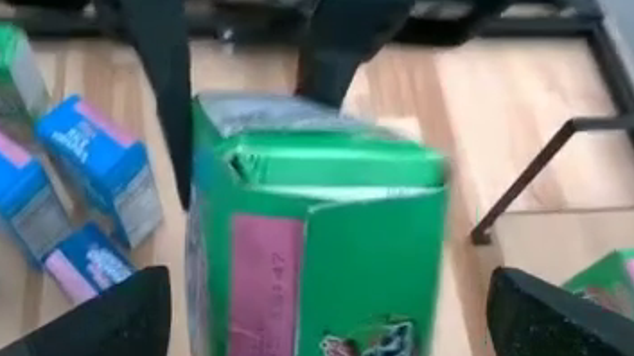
**Question:** Estimate how far the spot at pixel (469, 24) lies from the spot at pixel (155, 297) in the physical scene. Tell me briefly.
**Answer:** Around 7.4 in.

**Question:** Could you estimate how far the spot at pixel (595, 288) is from the camera? Tell me briefly.
**Answer:** 15.4 in or so.

**Question:** The spot at pixel (469, 24) — depth? Tell me briefly.
**Answer:** Around 9.3 in.

**Question:** Distance of the spot at pixel (49, 342) from the lens? Tell me briefly.
**Answer:** 2.8 in.

**Question:** Is it more than 2 in from the camera to the spot at pixel (155, 297)?
**Answer:** Yep

**Question:** What's the z-distance of the spot at pixel (361, 18) from the camera? Tell me briefly.
**Answer:** About 8.1 in from the camera.

**Question:** I'd like the distance from the camera to the spot at pixel (264, 200). Tell me briefly.
**Answer:** Maybe 3.1 in.

